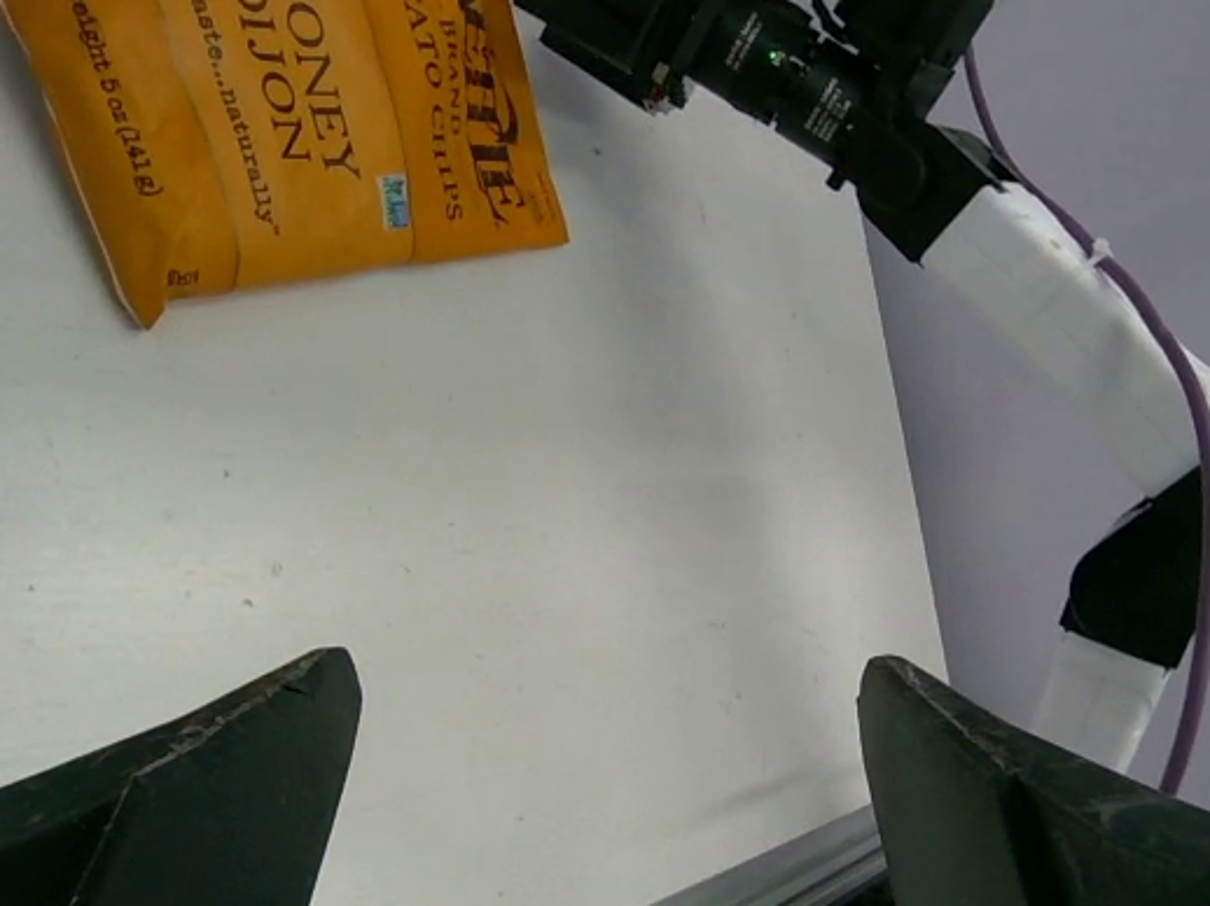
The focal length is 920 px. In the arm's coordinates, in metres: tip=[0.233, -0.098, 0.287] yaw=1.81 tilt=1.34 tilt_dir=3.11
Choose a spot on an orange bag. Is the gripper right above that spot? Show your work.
Orange bag: pixel (258, 141)
Going straight down, the gripper lands at: (61, 783)
Gap right in the picture ≈ 0.008 m
Gap up in the picture ≈ 0.255 m
Picture right, in the arm's axes = (cos(yaw), sin(yaw)) = (cos(1.81), sin(1.81)) = (-0.237, 0.972)
Picture up, in the arm's axes = (-sin(yaw), cos(yaw)) = (-0.972, -0.237)
Move = gap right * picture right + gap up * picture up = 0.008 * (-0.237, 0.972) + 0.255 * (-0.972, -0.237) = (-0.250, -0.053) m
Goal = tip + move = (0.233, -0.098) + (-0.250, -0.053) = (-0.017, -0.151) m
Distance to move = sqrt((-0.250)^2 + (-0.053)^2) = 0.256 m
Lined up (within 0.02 m)? 0.256 >= 0.02, so no
